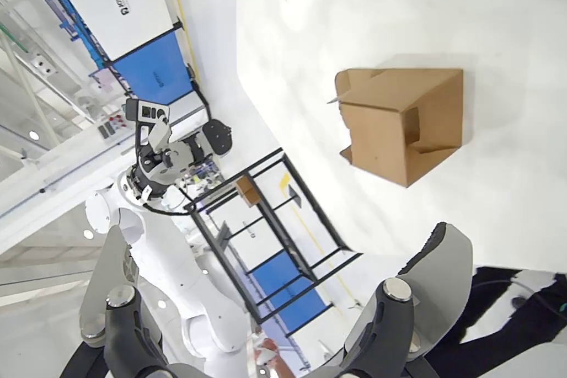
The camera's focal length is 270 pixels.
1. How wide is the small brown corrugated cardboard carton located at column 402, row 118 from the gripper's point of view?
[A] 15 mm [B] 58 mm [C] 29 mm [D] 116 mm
[D]
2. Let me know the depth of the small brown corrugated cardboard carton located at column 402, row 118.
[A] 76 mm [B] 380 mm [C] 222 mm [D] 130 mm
[C]
